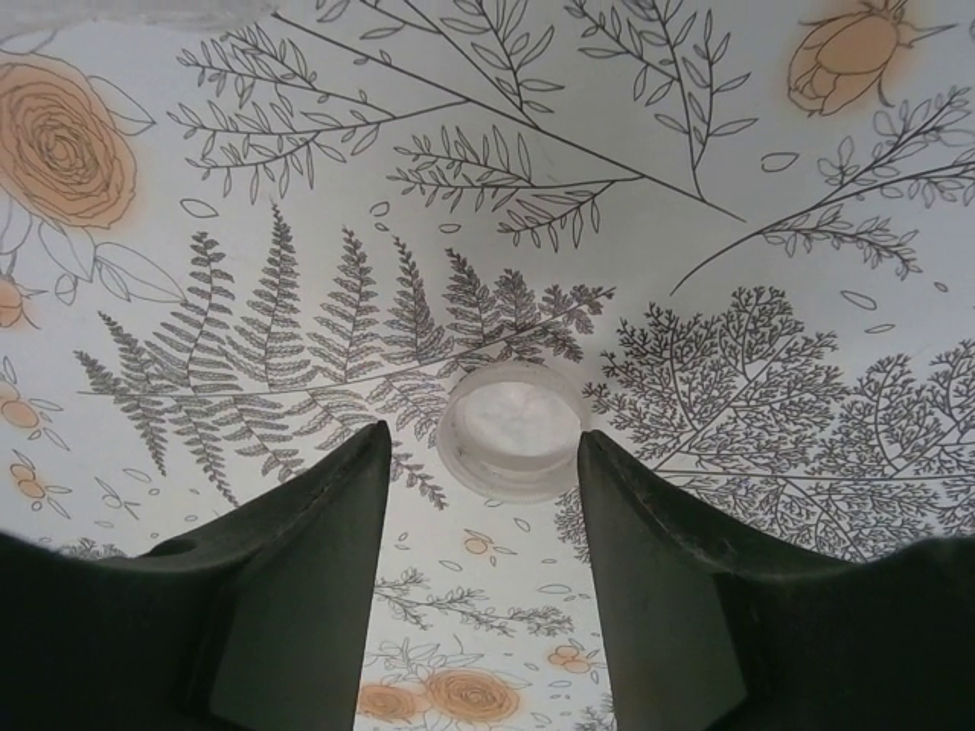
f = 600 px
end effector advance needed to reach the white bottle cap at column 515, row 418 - 0.6 in
